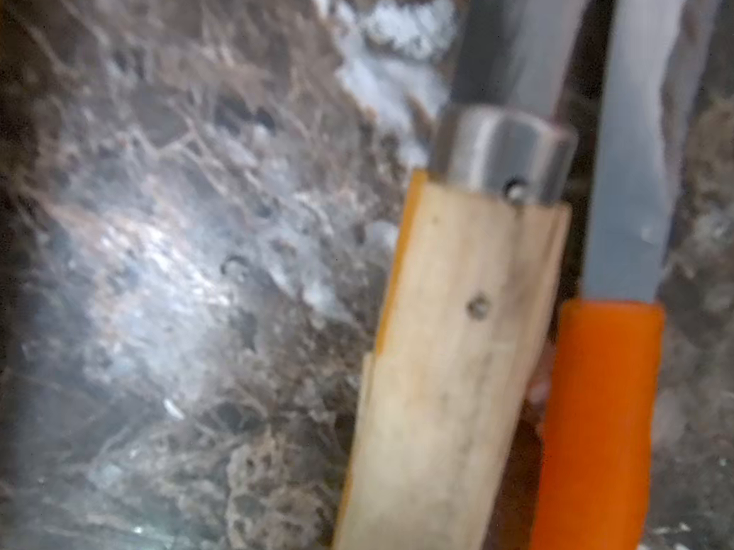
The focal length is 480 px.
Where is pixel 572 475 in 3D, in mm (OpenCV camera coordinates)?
(31, 28, 68)

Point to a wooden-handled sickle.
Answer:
(452,356)

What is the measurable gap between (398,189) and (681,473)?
74 mm

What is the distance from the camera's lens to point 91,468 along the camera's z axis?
84 millimetres

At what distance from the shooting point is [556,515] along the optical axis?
70mm

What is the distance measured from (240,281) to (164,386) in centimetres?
2.2

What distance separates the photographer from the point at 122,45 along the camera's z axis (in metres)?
0.067

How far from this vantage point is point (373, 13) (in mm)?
66

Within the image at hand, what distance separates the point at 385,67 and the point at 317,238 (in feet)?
0.079

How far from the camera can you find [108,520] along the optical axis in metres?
0.087

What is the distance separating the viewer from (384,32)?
0.067 m

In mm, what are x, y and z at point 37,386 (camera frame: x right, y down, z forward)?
(-55, 18, 79)

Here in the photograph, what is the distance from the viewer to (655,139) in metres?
0.071

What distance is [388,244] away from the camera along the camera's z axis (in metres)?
0.074

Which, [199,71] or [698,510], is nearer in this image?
[199,71]
